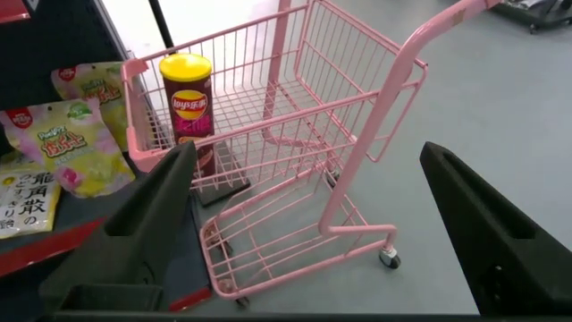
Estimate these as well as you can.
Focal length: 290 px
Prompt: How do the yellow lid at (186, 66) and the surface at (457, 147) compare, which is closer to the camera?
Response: The yellow lid at (186, 66).

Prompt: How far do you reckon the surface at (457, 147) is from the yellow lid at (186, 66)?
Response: About 1408 mm.

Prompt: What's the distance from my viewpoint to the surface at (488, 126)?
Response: About 1520 mm.

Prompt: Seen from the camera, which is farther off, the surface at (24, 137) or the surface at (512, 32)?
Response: The surface at (512, 32).

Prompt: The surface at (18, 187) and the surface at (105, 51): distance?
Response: About 345 mm.

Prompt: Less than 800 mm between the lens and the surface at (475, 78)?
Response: Nope.

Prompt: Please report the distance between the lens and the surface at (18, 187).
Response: About 636 mm.

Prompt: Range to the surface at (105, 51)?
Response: About 662 mm.

